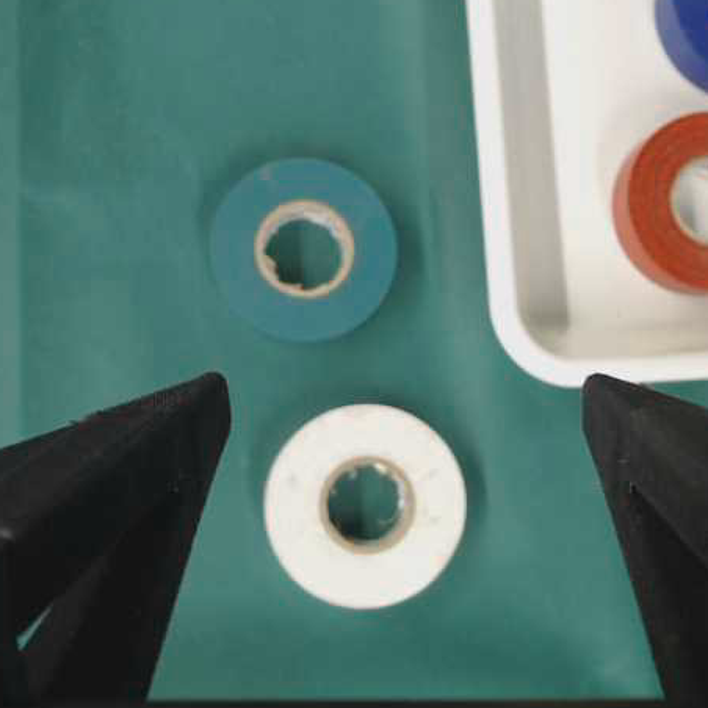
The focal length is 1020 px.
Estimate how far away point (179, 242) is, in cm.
38.9
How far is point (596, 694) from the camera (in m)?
0.397
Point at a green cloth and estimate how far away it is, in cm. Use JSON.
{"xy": [101, 111], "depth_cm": 38.9}
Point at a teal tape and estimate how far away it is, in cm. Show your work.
Location: (306, 317)
Edges: (210, 249), (397, 249)
Size in the image = 397 - 210 = 187 px
Actual size ≈ 7.0 cm
Depth = focal length × actual size / size in the image = 1020 × 7.0 / 187 = 38.2 cm
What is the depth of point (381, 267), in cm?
38.7
